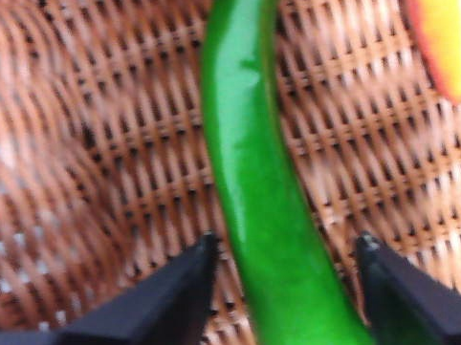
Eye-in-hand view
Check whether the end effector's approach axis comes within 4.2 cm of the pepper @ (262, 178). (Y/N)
Y
